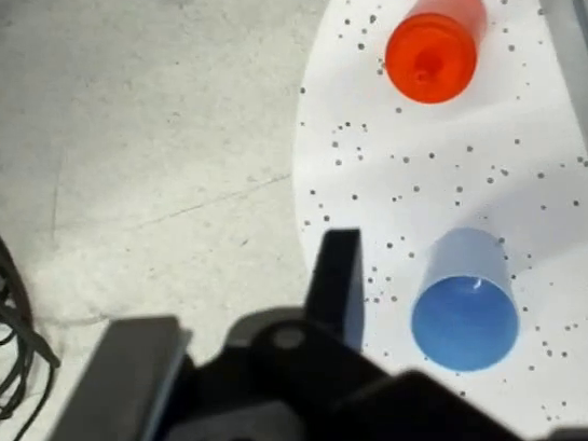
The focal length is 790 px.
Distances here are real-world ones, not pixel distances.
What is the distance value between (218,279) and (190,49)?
30.7cm

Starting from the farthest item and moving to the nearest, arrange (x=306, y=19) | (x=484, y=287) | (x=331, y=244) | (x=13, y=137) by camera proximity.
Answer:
1. (x=13, y=137)
2. (x=306, y=19)
3. (x=484, y=287)
4. (x=331, y=244)

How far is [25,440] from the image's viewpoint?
4.175 ft

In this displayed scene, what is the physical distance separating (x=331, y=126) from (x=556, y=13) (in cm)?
12.2

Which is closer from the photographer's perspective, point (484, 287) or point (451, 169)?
point (484, 287)

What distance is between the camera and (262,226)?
105.4cm

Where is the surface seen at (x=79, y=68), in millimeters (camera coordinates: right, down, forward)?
(-262, -192, 1046)

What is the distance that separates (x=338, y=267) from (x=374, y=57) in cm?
25.4

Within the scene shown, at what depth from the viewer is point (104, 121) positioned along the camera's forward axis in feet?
3.487

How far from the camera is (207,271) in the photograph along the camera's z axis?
1098 millimetres

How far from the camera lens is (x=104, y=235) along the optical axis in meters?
1.121

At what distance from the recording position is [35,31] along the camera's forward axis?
3.425 feet

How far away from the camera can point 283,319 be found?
12.1cm

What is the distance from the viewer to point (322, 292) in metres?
0.131

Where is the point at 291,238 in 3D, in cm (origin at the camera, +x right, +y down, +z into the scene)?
(-0.1, 2.3, 105.0)

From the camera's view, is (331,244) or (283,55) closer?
(331,244)

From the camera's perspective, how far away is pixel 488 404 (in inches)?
16.84

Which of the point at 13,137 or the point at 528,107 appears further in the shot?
the point at 13,137

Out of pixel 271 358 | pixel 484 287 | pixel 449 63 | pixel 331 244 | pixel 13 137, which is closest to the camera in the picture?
pixel 271 358

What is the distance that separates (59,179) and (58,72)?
0.142 m

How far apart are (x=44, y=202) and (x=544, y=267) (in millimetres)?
861

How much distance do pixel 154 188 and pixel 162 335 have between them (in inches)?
38.30

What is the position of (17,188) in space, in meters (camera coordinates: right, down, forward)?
(-0.355, -0.045, 1.130)
